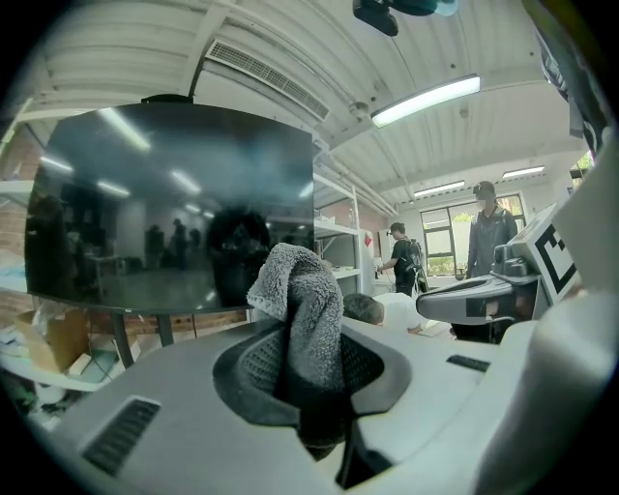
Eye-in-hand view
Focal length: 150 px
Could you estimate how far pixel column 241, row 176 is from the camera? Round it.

From the lens, pixel column 241, row 176 is about 0.42 m away.

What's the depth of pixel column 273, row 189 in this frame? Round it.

From the viewpoint of this photo, pixel column 273, row 189 is 0.48 m away.

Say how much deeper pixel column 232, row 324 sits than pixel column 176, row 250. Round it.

The camera's distance to pixel column 232, row 324 is greater than its distance to pixel column 176, row 250 by 0.88 m.

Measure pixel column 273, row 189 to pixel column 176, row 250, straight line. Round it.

Taking depth into account, pixel column 273, row 189 and pixel column 176, row 250 are 0.35 m apart.

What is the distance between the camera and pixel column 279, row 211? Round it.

The range from the camera to pixel column 279, row 211 is 0.49 m.

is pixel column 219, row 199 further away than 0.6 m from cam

no

